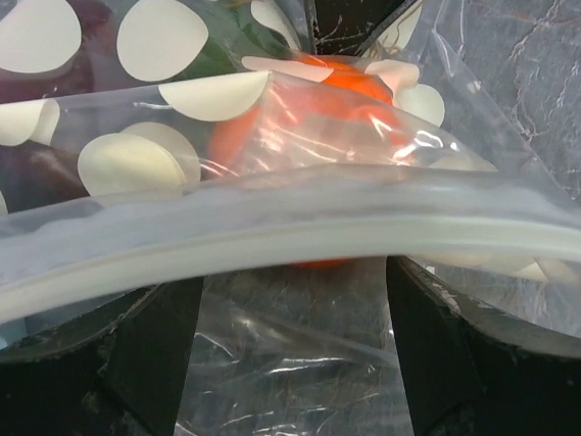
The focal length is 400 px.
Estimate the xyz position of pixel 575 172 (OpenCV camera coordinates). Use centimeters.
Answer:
(12.9, -2.1, 17.5)

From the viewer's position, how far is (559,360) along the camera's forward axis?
0.051 m

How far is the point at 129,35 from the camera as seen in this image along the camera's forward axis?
0.402 ft

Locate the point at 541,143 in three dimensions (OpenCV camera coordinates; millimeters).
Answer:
(117, -35, 181)

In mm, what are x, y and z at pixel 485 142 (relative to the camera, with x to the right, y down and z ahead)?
(92, -35, 183)

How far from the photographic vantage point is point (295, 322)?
0.164 m

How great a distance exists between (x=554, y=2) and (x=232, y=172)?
0.691ft

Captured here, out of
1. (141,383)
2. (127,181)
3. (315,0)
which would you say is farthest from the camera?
(315,0)

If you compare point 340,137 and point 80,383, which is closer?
point 80,383

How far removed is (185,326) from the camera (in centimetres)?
12.6

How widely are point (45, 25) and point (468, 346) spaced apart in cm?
14.6

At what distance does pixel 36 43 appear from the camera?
0.120m

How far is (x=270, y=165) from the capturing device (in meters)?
0.117

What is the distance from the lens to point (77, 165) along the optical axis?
11.3 cm

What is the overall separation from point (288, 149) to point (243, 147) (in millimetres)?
13

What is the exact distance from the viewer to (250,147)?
11.7 centimetres

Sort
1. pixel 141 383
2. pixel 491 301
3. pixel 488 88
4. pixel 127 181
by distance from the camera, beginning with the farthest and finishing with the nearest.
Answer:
pixel 488 88
pixel 491 301
pixel 127 181
pixel 141 383

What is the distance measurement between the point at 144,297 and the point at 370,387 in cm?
9.6

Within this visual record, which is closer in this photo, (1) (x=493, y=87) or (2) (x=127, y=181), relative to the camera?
(2) (x=127, y=181)

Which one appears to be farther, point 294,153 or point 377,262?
point 377,262

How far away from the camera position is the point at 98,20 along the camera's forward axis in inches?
4.87

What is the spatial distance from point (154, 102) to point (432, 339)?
98 mm

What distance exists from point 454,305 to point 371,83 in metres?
0.076
